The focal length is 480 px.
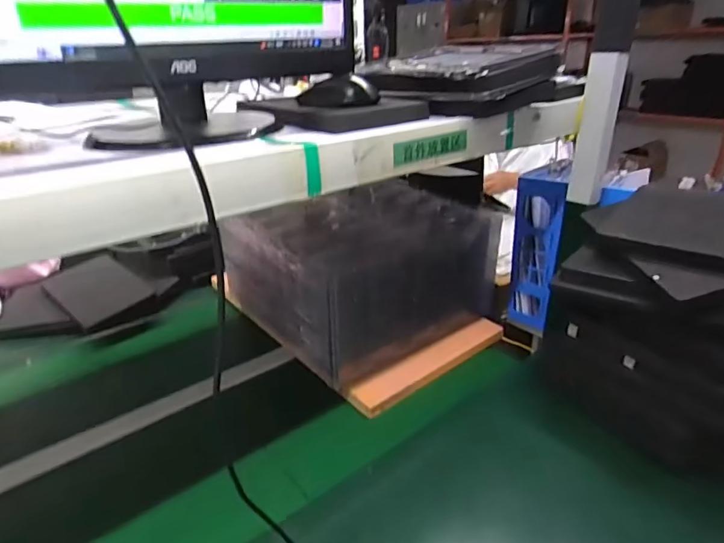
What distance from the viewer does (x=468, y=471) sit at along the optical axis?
659 mm

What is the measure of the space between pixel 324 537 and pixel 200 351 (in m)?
0.57

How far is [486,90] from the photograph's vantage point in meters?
0.56

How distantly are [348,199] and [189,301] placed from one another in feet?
1.66

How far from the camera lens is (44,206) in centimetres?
33.2

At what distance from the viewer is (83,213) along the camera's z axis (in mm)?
346

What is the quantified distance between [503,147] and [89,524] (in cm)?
95.4

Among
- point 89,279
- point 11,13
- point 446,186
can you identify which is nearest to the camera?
point 11,13

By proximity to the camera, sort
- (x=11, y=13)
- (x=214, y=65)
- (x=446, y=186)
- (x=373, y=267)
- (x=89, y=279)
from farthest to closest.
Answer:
(x=446, y=186), (x=89, y=279), (x=373, y=267), (x=214, y=65), (x=11, y=13)

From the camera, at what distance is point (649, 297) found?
61.9 centimetres

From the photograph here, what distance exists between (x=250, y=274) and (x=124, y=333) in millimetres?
308

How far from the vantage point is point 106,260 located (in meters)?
1.08

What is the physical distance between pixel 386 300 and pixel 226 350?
420 millimetres

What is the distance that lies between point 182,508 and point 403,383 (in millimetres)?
364

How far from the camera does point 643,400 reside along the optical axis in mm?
684

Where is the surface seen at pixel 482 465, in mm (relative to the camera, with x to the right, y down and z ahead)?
(167, 269, 662)

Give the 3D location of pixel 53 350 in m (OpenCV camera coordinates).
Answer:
(-0.619, 0.159, 0.959)

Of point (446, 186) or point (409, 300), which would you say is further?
point (446, 186)

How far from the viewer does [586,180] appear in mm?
757

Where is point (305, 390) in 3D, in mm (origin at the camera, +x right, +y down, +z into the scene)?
(-119, 252, 1010)

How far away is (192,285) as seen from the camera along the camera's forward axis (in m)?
1.16

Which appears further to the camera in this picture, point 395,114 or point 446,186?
point 446,186

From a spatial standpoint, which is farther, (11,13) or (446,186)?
(446,186)
